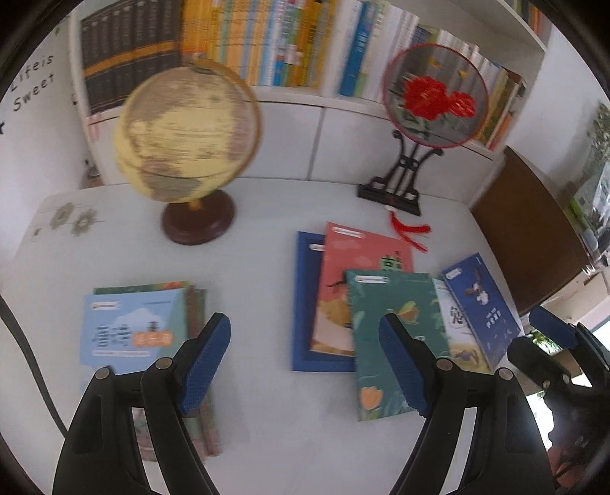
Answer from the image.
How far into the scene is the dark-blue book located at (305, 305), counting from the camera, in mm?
Maybe 320 millimeters.
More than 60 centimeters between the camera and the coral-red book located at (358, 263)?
no
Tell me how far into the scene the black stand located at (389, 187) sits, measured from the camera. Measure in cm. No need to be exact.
The camera is 48 centimeters from the black stand located at (389, 187).
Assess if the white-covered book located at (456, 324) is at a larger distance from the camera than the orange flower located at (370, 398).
yes
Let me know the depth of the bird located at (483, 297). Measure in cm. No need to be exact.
37 centimeters, roughly.
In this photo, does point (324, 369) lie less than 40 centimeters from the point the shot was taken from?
yes
